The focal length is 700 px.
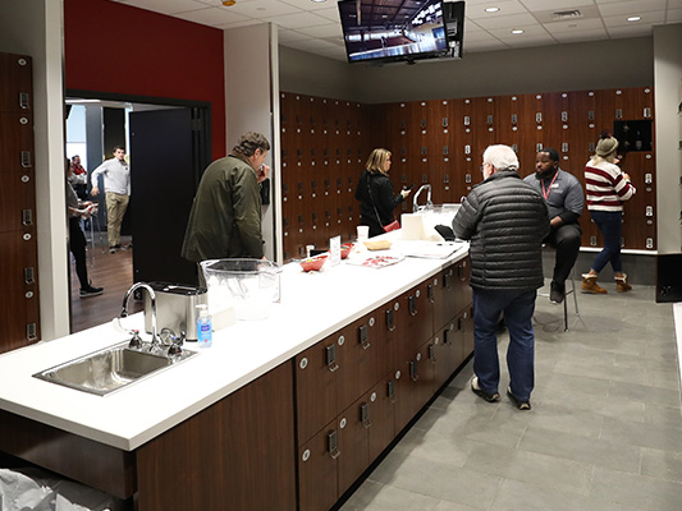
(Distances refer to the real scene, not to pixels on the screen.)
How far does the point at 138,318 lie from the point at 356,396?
100 centimetres

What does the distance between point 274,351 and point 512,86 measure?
26.8ft

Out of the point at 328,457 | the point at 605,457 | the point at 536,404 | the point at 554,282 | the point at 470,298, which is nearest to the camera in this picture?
the point at 328,457

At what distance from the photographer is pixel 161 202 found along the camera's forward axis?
7408 mm

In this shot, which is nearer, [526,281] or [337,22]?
[526,281]

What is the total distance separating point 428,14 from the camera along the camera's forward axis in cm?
494

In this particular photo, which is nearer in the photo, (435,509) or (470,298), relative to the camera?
(435,509)

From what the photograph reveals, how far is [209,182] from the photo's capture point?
4.55m

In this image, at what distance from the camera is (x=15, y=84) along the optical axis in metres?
4.41

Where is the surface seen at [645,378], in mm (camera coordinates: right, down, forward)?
(2084, 845, 4803)

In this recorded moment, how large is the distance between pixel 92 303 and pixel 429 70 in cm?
584

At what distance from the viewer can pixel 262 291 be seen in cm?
301

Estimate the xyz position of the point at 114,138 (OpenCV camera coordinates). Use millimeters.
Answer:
(-4406, -2278, 13692)

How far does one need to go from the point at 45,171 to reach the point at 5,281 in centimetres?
75

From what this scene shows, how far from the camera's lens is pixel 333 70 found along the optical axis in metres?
10.4

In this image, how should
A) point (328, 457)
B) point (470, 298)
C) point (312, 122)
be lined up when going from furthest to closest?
point (312, 122) → point (470, 298) → point (328, 457)

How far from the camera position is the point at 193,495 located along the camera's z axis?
6.81ft

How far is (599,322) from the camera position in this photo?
6.43 meters

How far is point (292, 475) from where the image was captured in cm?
261

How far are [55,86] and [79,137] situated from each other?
10.8 meters

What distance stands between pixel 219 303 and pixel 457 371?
245 centimetres

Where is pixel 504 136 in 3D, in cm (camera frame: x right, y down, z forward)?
(218, -159, 933)

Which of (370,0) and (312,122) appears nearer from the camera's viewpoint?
(370,0)
